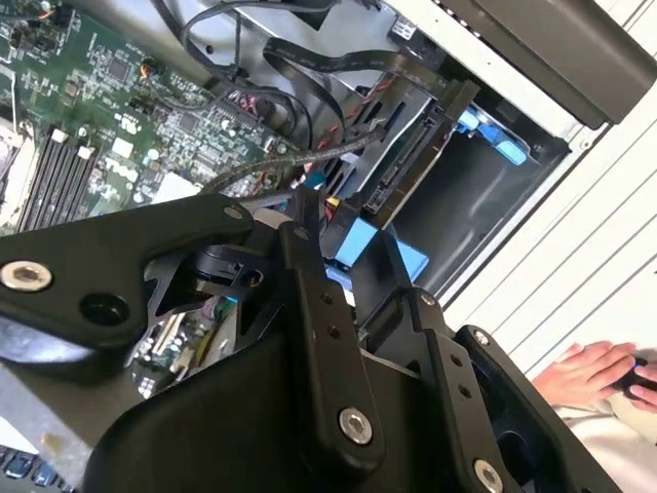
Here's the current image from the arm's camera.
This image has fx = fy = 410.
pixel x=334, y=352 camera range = 78 mm
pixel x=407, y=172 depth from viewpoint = 206 mm
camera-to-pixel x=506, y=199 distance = 215 mm
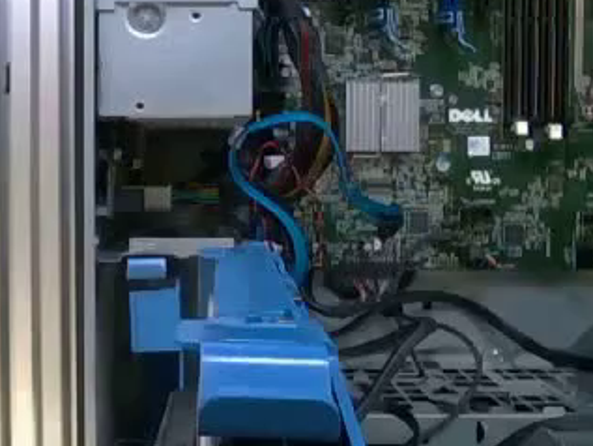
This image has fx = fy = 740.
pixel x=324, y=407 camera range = 106 mm
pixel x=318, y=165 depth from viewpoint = 390 mm
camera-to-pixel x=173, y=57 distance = 292 mm
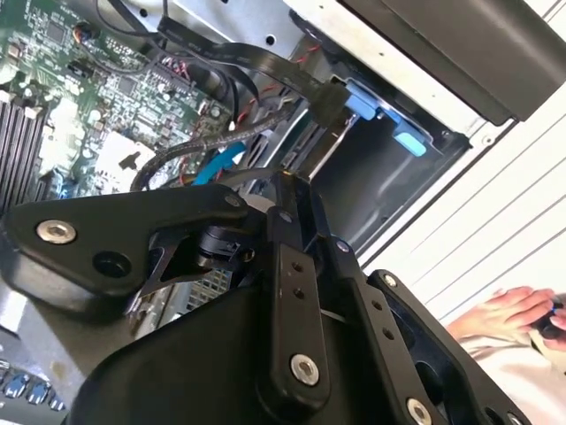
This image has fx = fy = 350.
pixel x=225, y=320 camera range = 77 mm
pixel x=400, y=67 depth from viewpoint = 134 mm
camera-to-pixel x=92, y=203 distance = 81 mm
